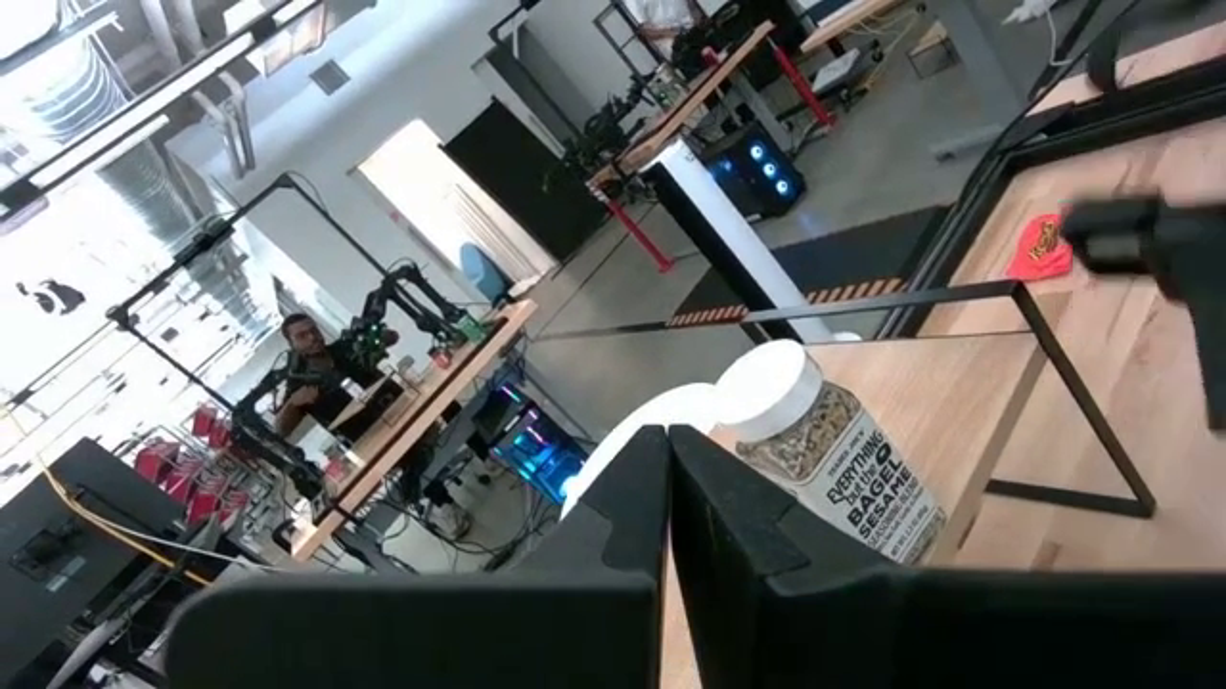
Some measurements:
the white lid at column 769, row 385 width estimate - 1.6 in
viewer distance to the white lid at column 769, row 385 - 9.1 in
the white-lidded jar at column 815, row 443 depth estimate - 9.1 in
